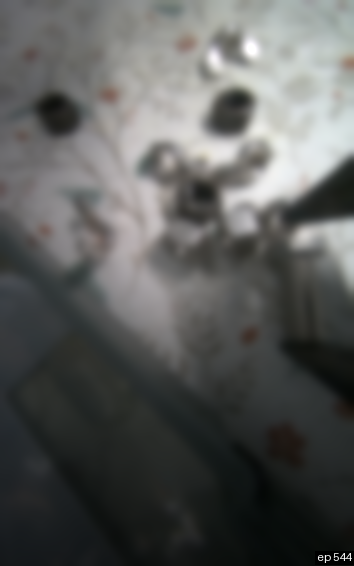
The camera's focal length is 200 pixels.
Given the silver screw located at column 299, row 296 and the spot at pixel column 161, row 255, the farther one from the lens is the spot at pixel column 161, row 255.
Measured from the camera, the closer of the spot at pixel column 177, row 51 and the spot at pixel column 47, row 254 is the spot at pixel column 47, row 254.
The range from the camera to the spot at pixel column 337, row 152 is 12 cm.
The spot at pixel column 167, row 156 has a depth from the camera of 13 cm.
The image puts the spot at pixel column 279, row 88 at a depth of 14 cm.
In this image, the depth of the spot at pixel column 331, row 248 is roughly 11 cm.
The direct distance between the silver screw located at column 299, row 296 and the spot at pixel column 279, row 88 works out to 15 cm.
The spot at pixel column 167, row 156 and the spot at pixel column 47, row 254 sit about 9 cm from each other.
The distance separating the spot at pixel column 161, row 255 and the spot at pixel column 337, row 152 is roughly 12 cm.
